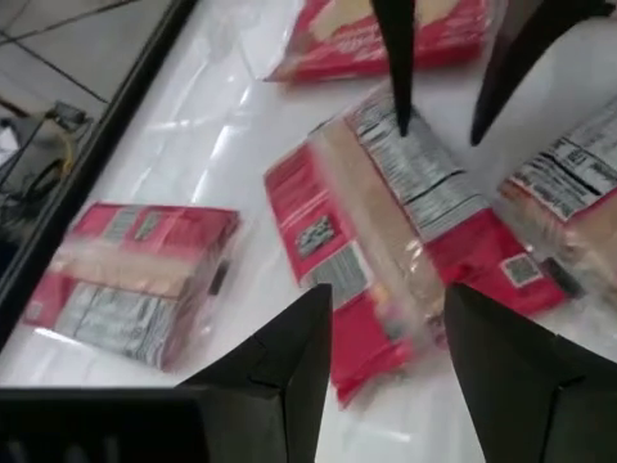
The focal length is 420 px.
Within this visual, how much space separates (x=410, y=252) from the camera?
0.19 meters

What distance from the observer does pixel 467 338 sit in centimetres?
8.6

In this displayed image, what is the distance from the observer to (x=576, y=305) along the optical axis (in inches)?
5.93

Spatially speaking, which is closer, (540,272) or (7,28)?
(540,272)

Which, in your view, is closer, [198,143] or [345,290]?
[345,290]

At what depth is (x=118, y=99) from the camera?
1.380 feet

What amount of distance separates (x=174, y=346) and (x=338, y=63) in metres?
0.21

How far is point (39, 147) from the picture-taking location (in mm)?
2912

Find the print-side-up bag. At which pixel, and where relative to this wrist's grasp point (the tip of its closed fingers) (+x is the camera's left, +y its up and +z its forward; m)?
(419, 167), offset (-0.036, 0.053, 0.101)

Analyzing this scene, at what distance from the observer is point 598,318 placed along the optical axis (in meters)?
0.15

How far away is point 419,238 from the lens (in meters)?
0.19

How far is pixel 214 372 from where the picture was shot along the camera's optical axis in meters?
0.07

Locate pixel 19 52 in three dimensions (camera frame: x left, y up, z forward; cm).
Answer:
(228.3, 142.9, 355.8)

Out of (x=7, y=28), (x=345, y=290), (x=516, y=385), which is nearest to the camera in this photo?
(x=516, y=385)

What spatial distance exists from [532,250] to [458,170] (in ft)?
0.17

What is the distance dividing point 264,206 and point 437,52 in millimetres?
143

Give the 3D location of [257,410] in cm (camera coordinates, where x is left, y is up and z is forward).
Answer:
(0.6, -2.1, 5.0)

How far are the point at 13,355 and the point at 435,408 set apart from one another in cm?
31.1
